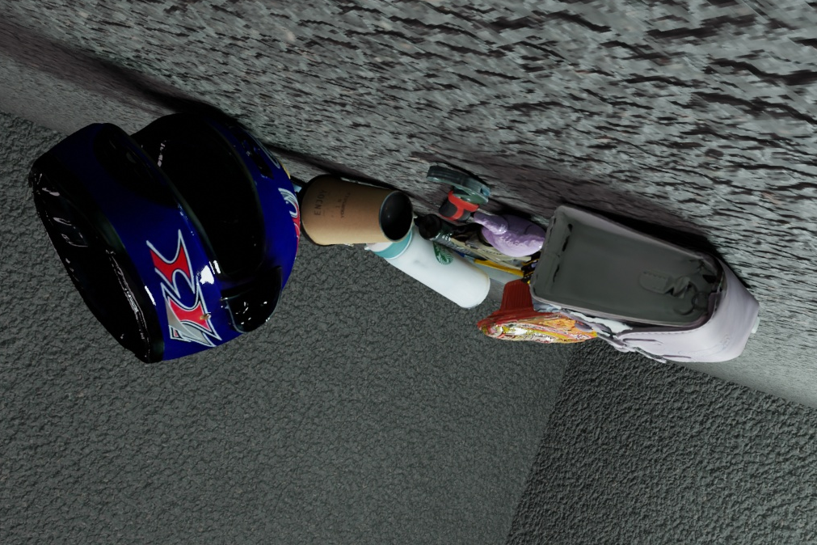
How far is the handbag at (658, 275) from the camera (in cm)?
62.9
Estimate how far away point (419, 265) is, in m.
1.032
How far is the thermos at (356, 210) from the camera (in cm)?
90.4
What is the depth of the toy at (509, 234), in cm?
74.2
